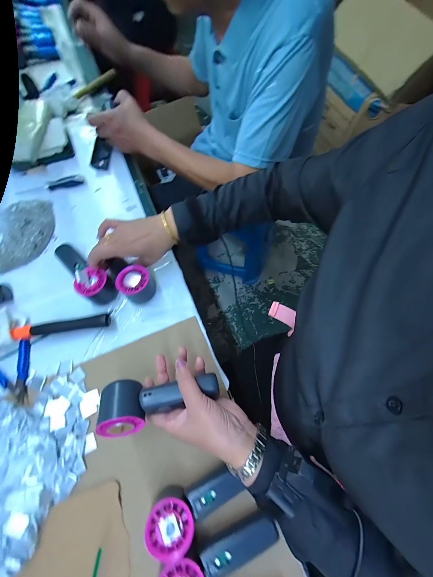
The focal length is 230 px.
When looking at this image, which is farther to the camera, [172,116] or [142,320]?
[172,116]

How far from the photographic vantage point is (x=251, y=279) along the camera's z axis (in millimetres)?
1260

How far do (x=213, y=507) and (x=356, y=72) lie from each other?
1652 mm

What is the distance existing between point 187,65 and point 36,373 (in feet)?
3.001

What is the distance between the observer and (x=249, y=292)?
1235 millimetres

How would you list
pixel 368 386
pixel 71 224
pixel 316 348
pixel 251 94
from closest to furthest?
pixel 368 386
pixel 316 348
pixel 251 94
pixel 71 224

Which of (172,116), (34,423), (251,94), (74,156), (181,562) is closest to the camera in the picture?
(181,562)

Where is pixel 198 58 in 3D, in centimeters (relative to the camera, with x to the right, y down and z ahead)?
(-5.1, -65.1, 65.0)

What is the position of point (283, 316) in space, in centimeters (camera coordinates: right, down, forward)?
(12.7, 5.3, 43.7)

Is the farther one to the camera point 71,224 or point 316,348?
point 71,224

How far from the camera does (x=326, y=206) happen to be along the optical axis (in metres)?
0.289

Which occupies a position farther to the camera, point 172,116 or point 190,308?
point 172,116

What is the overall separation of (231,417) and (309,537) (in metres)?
0.134

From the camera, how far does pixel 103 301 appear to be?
0.431 metres

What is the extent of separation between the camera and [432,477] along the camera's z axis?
0.482 ft

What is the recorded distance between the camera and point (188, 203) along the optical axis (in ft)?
1.301

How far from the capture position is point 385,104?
1.035 metres

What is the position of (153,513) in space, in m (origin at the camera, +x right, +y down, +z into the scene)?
(-0.078, 0.282, 0.288)

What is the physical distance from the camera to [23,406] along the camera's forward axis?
0.356 metres

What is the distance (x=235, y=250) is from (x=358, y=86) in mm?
954

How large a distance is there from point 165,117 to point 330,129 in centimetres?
91.2

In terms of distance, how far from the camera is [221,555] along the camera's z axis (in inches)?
11.22

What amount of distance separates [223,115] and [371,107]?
0.924m
